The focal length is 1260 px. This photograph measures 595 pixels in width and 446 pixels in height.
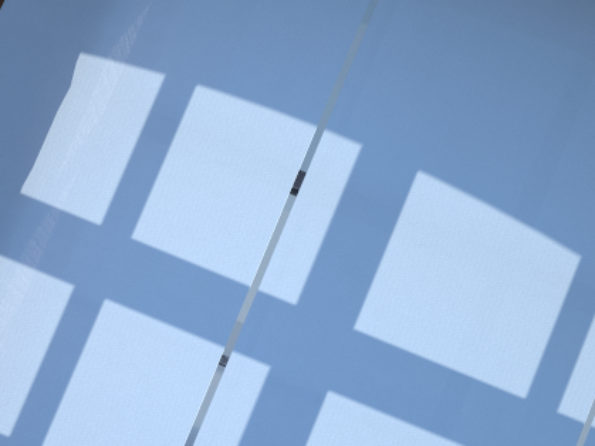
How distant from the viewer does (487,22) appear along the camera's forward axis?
16.4ft

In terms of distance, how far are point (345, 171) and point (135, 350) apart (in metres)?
1.05

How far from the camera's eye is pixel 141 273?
15.6 feet

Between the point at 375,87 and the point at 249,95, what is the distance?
49cm

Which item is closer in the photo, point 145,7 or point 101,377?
point 101,377

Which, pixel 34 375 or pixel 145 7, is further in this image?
pixel 145 7

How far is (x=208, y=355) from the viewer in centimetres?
469

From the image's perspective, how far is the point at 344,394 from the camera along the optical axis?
4683 mm

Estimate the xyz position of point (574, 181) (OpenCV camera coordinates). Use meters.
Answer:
(1.04, -0.15, 4.90)

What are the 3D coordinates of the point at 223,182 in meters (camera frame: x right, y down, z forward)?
(-0.28, -0.15, 4.83)

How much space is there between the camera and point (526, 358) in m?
4.75

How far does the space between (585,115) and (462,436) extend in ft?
4.32

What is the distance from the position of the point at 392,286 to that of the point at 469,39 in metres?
1.01

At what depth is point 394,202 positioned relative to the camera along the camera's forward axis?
15.9ft

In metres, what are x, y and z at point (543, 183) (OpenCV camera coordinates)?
(0.93, -0.14, 4.89)

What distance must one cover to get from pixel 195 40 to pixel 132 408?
4.72ft

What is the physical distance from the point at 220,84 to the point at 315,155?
1.50 ft

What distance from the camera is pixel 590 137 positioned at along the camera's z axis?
494 centimetres

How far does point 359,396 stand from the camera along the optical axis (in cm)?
468

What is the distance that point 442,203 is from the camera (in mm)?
4852
